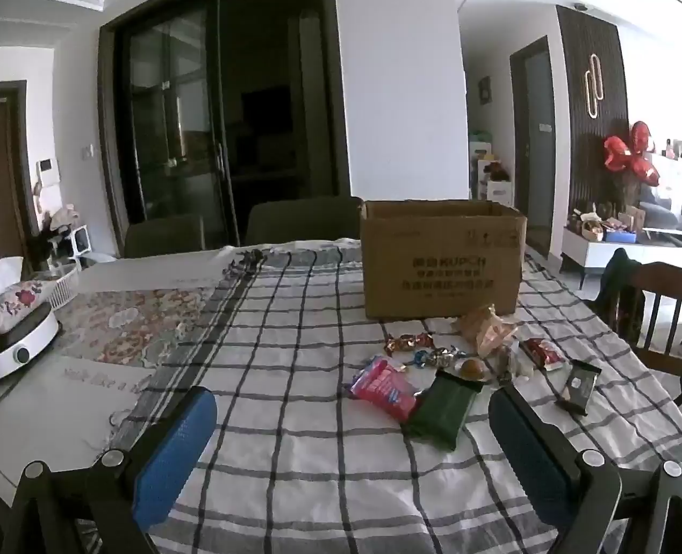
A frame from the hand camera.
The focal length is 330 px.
From the viewpoint of this photo, the pink packet @ (383, 395) is 301 millimeters away.
The depth of the tan bag @ (486, 328) is 382 millimeters.
Looking through the camera, the spot at pixel (507, 548) is about 151 millimeters away.
The open cardboard box @ (443, 258) has a depth from the camera of 431 millimeters.
In the depth comparison of the checked cloth @ (335, 521) and the black bar @ (580, 387), the closer one is the checked cloth.
Of the red packet @ (545, 352) and the dark green packet @ (445, 408), the camera is farther from the red packet.
The spot at pixel (390, 546) appears at a camera distance of 173 millimeters.
Given the spot at pixel (289, 134) and the spot at pixel (336, 262), the farther one from the lens is the spot at pixel (289, 134).
